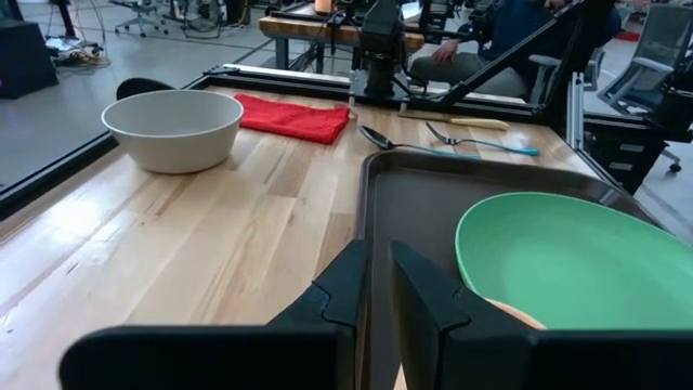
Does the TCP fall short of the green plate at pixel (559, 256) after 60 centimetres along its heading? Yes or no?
No
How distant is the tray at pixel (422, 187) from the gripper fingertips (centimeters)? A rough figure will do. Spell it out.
Thirty-nine centimetres
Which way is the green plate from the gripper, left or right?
Right
